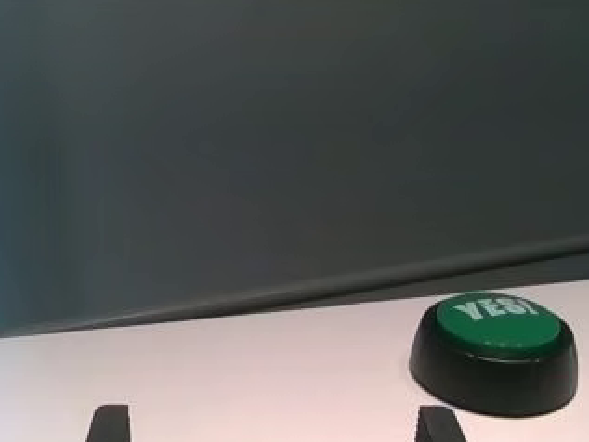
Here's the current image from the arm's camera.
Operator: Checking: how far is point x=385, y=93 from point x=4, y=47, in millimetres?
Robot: Close to 491 mm.
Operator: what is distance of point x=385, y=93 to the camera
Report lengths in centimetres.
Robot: About 99.7 cm from the camera.
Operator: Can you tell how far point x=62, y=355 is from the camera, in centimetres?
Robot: Point x=62, y=355 sits about 42.8 cm away.
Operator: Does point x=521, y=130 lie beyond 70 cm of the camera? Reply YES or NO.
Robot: YES.
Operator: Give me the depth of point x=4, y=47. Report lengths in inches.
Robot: I'd estimate 31.9 in.
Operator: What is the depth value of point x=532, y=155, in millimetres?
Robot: I'd estimate 1112 mm.
